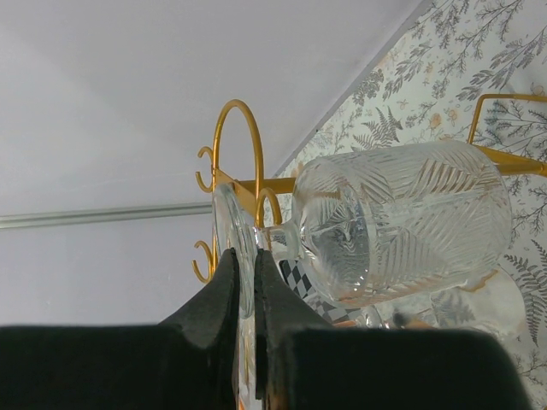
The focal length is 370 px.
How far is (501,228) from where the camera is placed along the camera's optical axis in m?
0.16

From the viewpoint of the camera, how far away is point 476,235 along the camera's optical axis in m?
0.15

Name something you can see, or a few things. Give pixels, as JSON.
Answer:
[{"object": "wine glass", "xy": [397, 225]}]

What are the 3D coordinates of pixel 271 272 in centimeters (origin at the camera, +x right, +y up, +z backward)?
(-0.1, -2.0, -11.1)

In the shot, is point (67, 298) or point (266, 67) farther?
point (67, 298)

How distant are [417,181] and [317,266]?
0.172ft

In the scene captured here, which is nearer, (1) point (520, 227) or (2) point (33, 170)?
(1) point (520, 227)

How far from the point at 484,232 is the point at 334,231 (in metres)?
0.06

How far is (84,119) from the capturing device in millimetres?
598

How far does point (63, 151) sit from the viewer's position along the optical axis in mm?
672

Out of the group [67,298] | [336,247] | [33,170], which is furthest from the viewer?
[67,298]

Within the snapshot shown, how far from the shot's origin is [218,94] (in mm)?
611

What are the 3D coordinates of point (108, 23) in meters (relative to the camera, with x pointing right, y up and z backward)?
(-0.199, 0.220, -0.434)

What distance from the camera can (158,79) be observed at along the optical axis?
0.55 meters

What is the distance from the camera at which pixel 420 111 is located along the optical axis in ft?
1.71

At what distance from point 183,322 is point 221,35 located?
0.49 m

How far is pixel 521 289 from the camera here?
0.41m

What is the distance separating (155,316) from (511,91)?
0.90m
